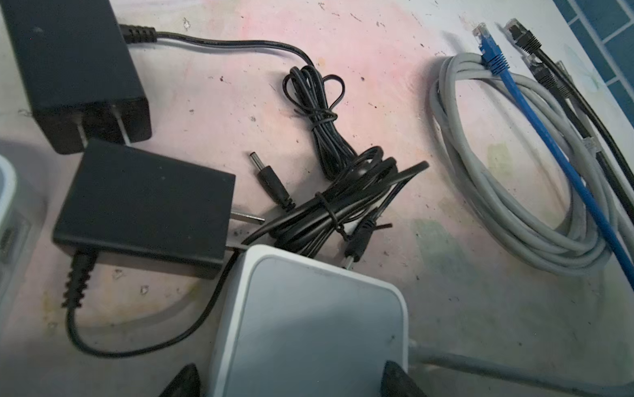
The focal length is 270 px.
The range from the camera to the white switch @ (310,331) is 8.7cm.
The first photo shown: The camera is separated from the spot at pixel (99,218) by 7.5cm.
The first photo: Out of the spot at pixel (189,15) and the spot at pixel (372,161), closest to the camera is the spot at pixel (372,161).
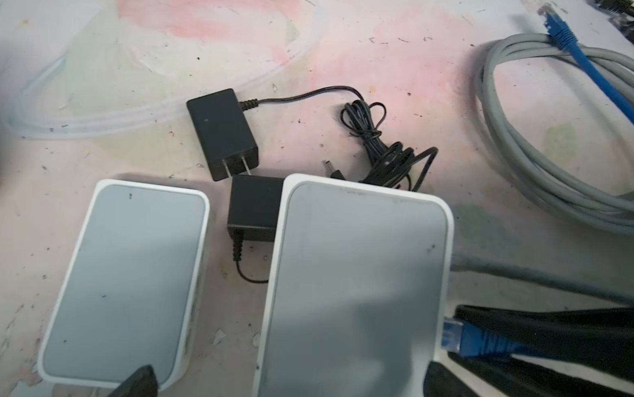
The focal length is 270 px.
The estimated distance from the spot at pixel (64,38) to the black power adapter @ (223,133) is 17.6cm.
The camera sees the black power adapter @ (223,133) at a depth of 18.1cm.
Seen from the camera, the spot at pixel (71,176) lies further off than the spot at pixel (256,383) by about 7.9cm.
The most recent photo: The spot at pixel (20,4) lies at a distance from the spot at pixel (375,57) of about 31.6cm.
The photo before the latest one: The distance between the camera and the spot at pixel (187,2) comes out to 15.8cm.
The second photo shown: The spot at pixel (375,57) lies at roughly 26.8cm from the camera.
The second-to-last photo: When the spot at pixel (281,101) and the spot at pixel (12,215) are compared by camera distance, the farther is the spot at pixel (281,101).
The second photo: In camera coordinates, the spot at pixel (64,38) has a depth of 21.7cm.
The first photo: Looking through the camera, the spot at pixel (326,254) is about 13.7cm away.
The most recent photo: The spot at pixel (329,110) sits 23.5cm from the camera.
